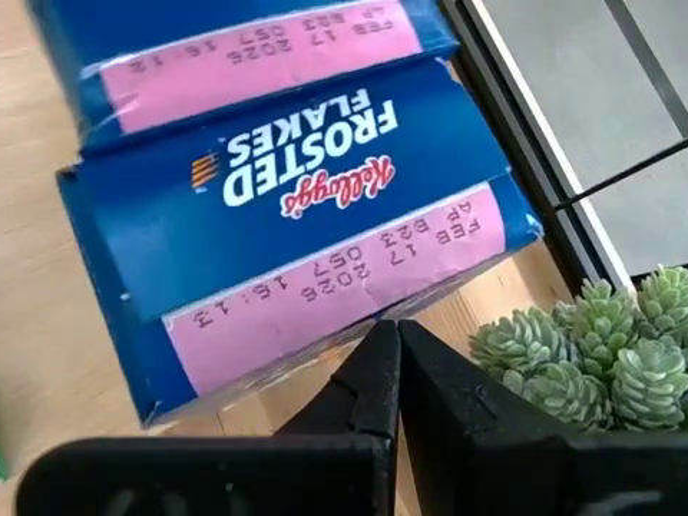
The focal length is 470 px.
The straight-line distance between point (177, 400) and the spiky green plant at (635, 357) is twelve centimetres.
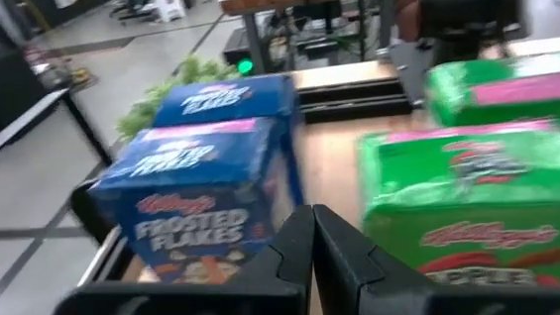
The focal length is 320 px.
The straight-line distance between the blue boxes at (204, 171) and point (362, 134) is thirty-one centimetres.
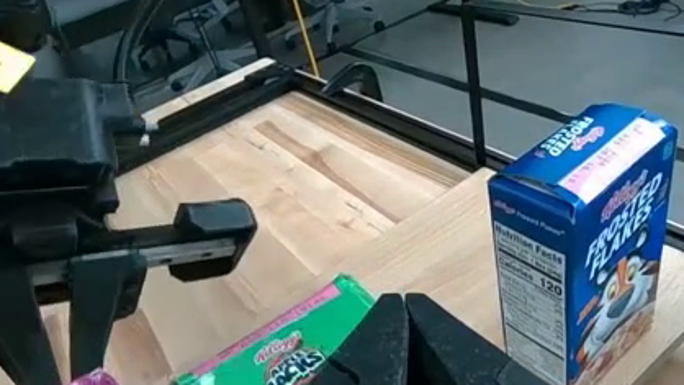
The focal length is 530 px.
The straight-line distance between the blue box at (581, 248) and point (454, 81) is two hundred eighty-three centimetres.
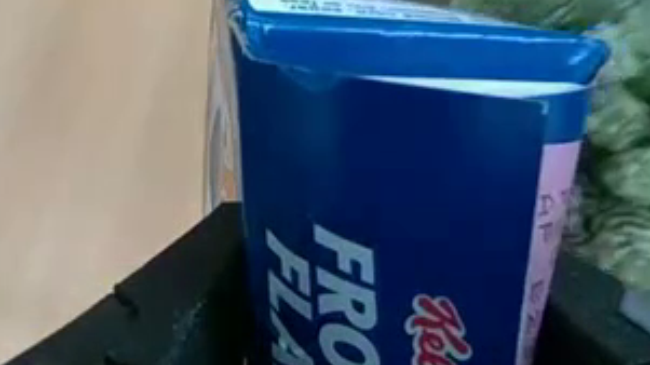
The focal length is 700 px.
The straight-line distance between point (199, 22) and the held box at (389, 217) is twenty-five centimetres.
